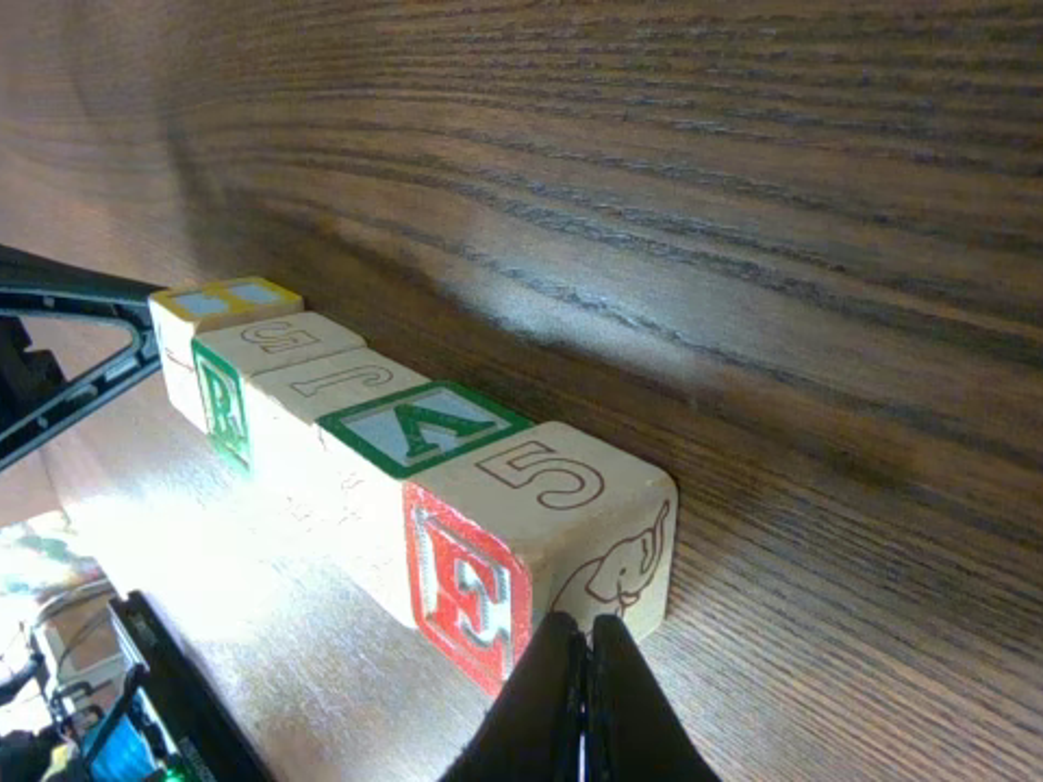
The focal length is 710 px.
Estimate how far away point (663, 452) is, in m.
0.109
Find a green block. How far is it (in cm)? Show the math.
Pixel: (220, 381)
Edge pixels: (214, 353), (236, 462)
Span in pixels = √((236 − 214)² + (462 − 353)²) = 111 px
Physical span ≈ 2.5 cm
Depth = focal length × physical span ÷ span in pixels = 710 × 2.5 ÷ 111 = 16.0 cm
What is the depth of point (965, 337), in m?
0.074
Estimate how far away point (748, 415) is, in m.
0.096
